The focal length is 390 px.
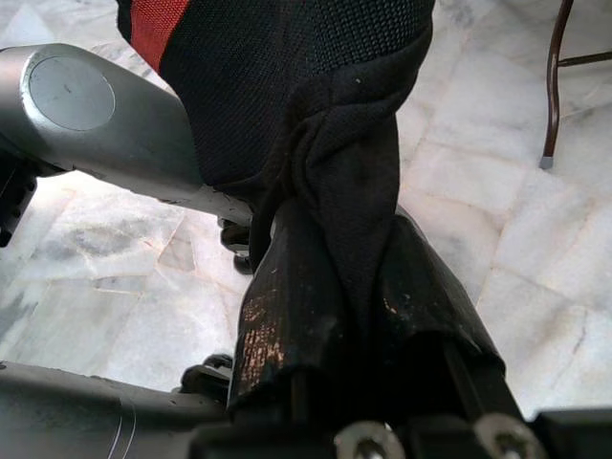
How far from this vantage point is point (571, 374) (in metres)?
0.706

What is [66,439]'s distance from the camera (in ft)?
0.755

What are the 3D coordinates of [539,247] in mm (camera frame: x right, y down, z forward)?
(487, 49, 808)

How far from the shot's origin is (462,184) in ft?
2.924

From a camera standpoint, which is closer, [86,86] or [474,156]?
[86,86]

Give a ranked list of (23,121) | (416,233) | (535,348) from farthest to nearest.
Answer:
(535,348) > (23,121) > (416,233)

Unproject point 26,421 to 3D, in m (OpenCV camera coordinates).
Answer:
(-0.162, 0.113, 0.219)

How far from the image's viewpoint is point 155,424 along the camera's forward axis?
285 mm

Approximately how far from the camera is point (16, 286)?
0.937m

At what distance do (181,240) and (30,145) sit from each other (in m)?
0.691

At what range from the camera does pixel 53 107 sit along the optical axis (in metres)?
0.238

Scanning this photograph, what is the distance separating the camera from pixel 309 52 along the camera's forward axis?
2.85 inches

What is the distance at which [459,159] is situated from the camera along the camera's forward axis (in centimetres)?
91.7

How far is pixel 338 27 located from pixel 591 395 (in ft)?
2.841

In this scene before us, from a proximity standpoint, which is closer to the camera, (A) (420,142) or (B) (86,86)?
(B) (86,86)

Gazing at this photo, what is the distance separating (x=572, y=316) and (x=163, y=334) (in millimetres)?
836

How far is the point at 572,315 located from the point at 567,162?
35.2cm

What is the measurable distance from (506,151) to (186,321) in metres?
0.830

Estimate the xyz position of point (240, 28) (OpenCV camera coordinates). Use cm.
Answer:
(-1.8, -5.3, 10.4)

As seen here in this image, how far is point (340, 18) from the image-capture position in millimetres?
68

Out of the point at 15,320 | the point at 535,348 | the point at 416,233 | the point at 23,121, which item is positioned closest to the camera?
the point at 416,233

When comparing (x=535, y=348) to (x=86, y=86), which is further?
(x=535, y=348)

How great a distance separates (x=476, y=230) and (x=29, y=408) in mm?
821
